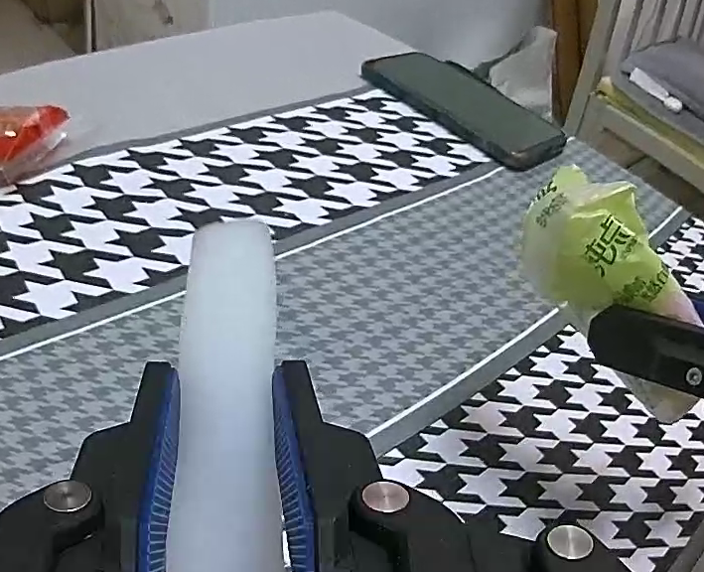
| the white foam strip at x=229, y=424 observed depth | 12 centimeters |
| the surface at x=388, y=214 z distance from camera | 34 centimeters |
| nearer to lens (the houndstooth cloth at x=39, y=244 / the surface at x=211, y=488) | the surface at x=211, y=488 |
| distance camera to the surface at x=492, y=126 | 42 centimeters |
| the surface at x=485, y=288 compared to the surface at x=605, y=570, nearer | the surface at x=605, y=570 |
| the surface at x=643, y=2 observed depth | 135 centimeters |
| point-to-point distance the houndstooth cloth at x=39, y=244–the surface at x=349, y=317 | 16 centimeters |
